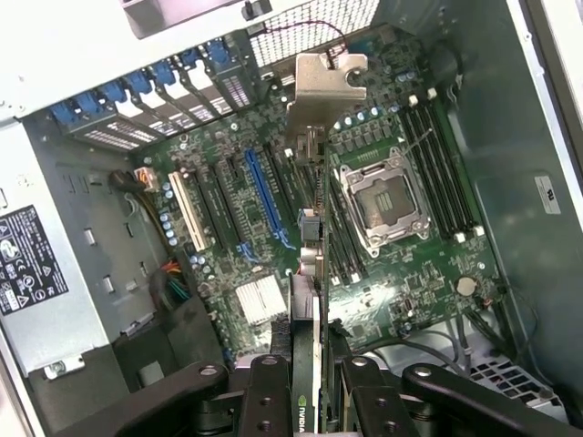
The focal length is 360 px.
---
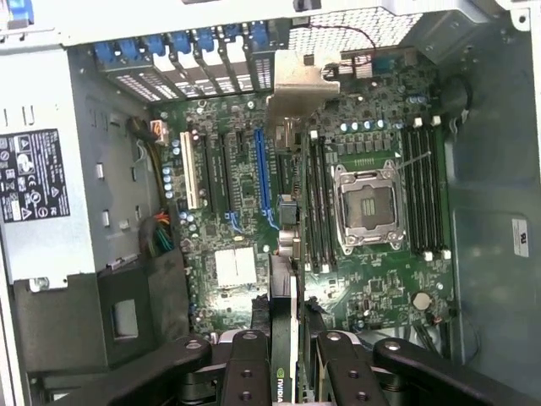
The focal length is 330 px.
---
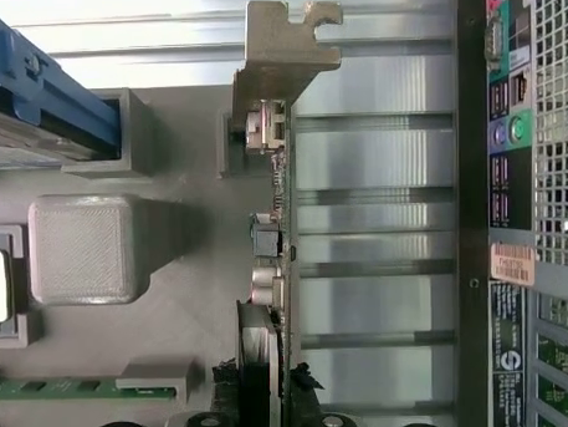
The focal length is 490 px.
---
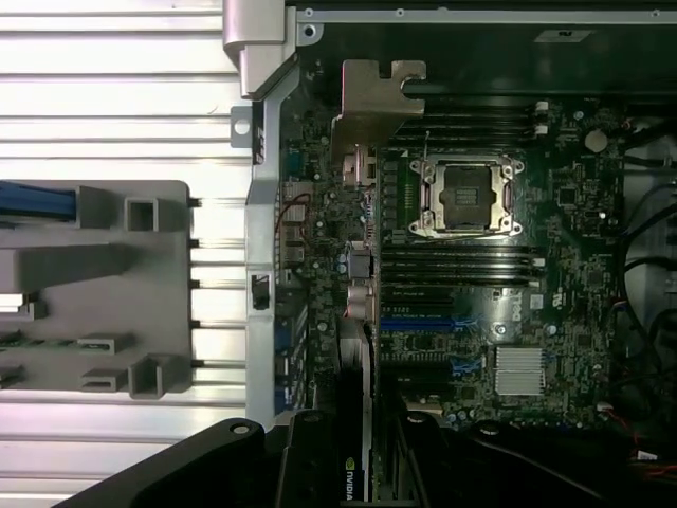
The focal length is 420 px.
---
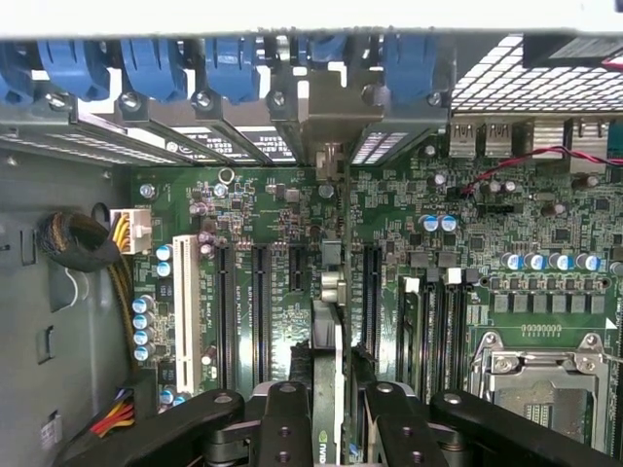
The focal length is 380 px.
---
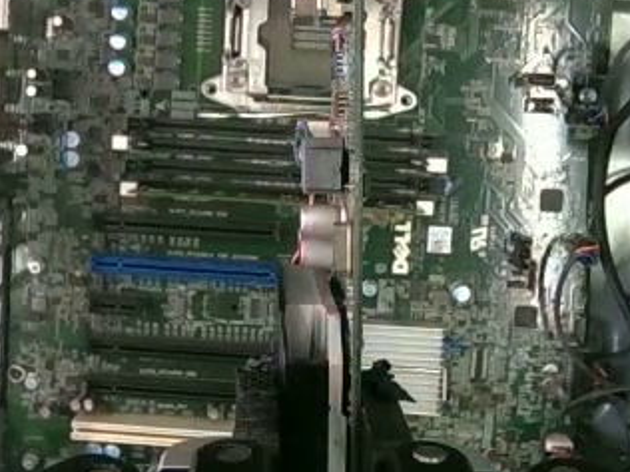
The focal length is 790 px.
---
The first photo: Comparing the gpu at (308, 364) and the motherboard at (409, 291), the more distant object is the motherboard.
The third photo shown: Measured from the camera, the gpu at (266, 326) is 6 inches away.
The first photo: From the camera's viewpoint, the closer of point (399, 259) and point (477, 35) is point (477, 35).
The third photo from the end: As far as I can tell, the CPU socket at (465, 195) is 15 inches from the camera.
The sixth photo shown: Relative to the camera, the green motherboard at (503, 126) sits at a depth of 15 inches.
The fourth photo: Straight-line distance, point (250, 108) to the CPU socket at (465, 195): 8 inches.
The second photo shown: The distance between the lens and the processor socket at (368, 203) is 15 inches.
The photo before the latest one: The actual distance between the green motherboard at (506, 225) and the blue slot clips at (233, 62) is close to 7 inches.
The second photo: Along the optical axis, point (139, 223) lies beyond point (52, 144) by 4 inches.
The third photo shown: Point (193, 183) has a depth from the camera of 10 inches.
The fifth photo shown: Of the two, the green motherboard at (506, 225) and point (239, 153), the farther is the green motherboard at (506, 225).
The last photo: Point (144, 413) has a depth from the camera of 16 inches.
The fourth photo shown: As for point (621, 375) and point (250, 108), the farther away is point (621, 375).
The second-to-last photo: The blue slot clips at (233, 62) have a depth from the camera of 3 inches.
